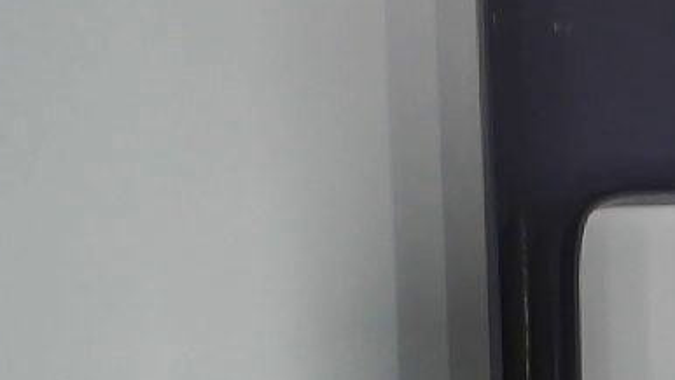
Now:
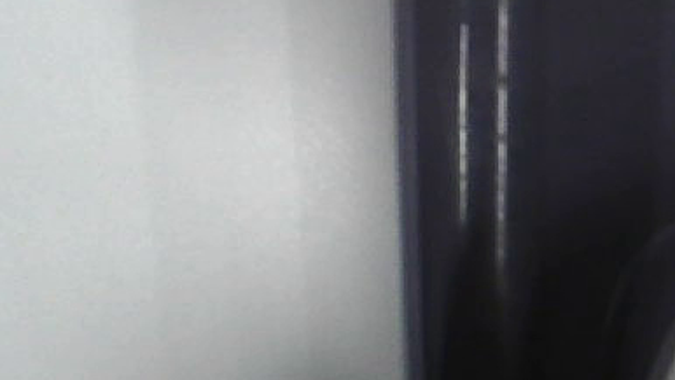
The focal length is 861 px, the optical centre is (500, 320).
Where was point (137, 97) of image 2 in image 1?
[338, 126]
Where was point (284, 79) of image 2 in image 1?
[388, 118]
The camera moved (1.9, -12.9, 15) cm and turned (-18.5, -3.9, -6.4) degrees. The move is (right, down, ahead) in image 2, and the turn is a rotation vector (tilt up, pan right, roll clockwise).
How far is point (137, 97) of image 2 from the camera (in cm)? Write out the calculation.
In image 1: (338, 126)
Lens distortion: small
With the camera's turn undone = (338, 126) rotated by (18.5, 3.9, 6.4) degrees = (422, -214)
Disparity in y = -214 - 97 = -311 px
Pixels from centre = -214 - 320 = -534 px
Depth = (focal length * move down - pixels from centre * move ahead) / disparity = (861 * (-12.9) - (-534) * 15) / (-311) = (-11106.9 - (-8010)) / (-311) = -3096.9 / (-311) = 10.0 cm
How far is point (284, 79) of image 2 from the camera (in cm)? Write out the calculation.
In image 1: (388, 118)
Lens distortion: small
With the camera's turn undone = (388, 118) rotated by (18.5, 3.9, 6.4) degrees = (479, -219)
Disparity in y = -219 - 79 = -298 px
Pixels from centre = -219 - 320 = -539 px
Depth = (focal length * move down - pixels from centre * move ahead) / disparity = (861 * (-12.9) - (-539) * 15) / (-298) = (-11106.9 - (-8085)) / (-298) = -3021.9 / (-298) = 10.1 cm
